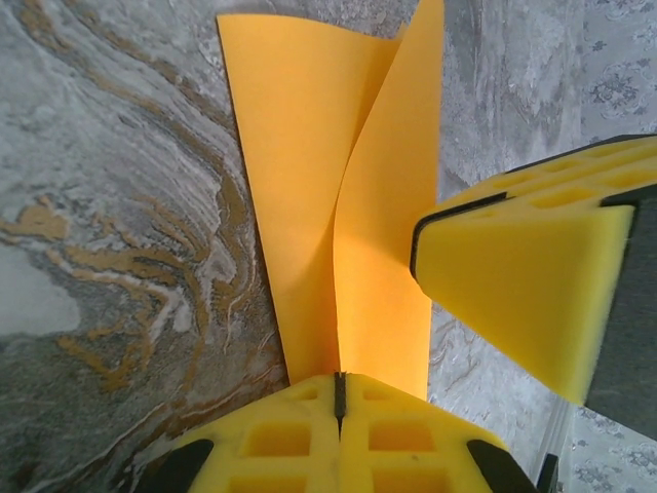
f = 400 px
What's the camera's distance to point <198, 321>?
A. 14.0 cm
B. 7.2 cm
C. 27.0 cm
B.
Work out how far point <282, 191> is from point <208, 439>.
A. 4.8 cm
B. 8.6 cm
A.
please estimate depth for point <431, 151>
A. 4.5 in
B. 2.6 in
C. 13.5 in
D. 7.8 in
A.
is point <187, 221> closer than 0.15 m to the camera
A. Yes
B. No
A.
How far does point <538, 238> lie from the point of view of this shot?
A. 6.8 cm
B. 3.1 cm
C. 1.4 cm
A.
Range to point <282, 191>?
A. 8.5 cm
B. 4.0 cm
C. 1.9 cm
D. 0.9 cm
A.
